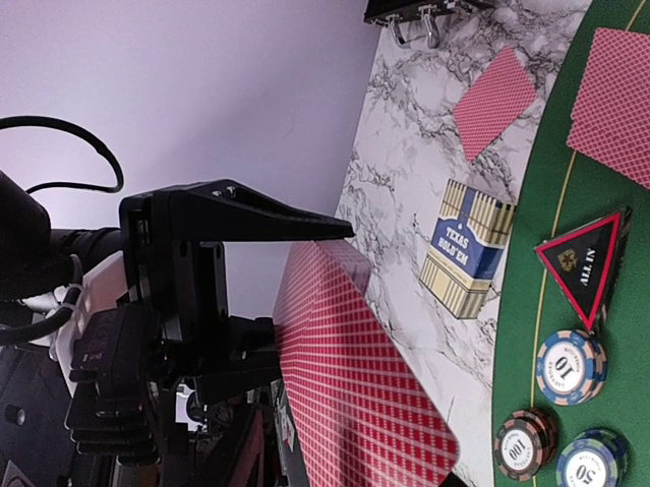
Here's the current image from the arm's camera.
pixel x=389, y=214 z-depth: 41.1 cm
pixel x=571, y=38 camera depth: 16.1 cm
pixel x=98, y=163/pixel x=422, y=294 farther from lens: pixel x=98, y=163
sensor-to-pixel x=585, y=210 distance: 15.9 cm
measured depth of pixel x=137, y=440: 7.2 cm
real distance pixel x=98, y=163 to pixel x=137, y=440: 60.1 cm
